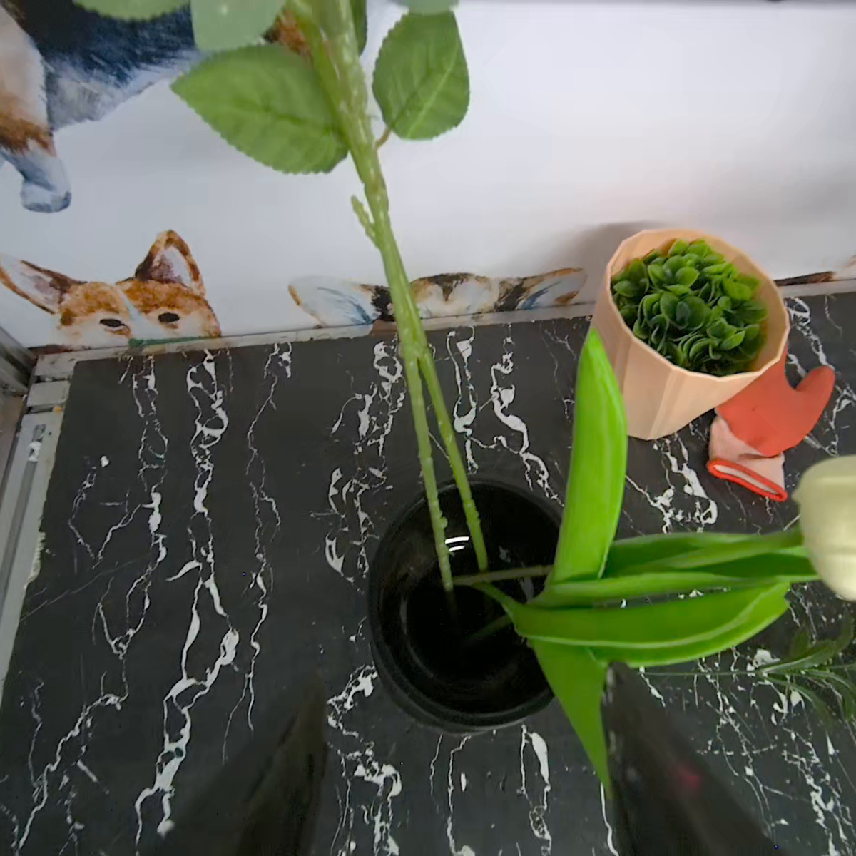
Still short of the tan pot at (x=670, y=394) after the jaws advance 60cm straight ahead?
No

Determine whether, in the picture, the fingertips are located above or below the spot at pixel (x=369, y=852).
Above

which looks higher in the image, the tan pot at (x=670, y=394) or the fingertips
The tan pot at (x=670, y=394)

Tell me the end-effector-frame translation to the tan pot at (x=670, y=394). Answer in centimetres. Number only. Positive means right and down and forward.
+14.2, +5.0, +24.5

